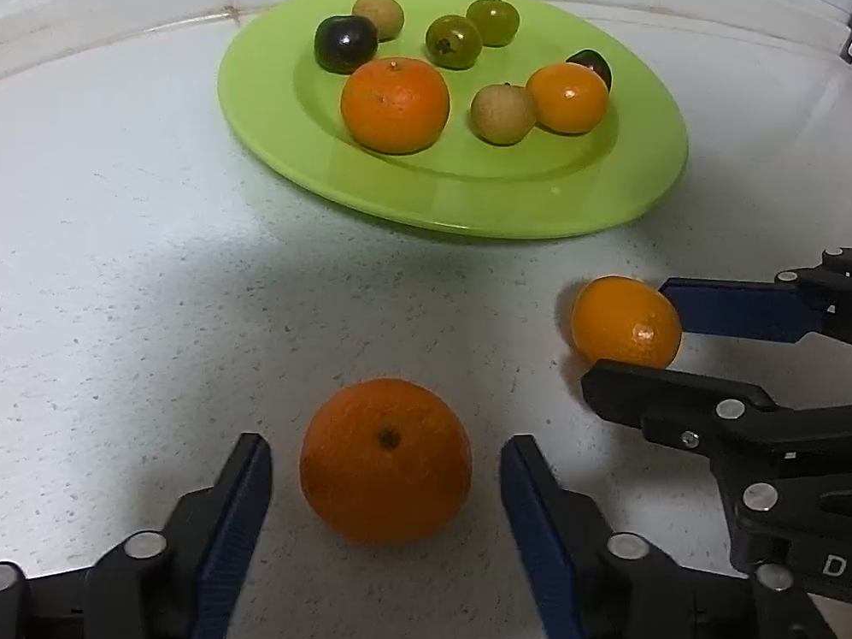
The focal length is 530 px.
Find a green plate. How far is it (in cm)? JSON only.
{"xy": [478, 218], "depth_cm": 16.5}
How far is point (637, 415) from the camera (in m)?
0.126
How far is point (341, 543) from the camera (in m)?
0.124
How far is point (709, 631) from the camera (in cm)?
5.8
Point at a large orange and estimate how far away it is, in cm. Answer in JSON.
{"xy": [385, 459], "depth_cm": 10.4}
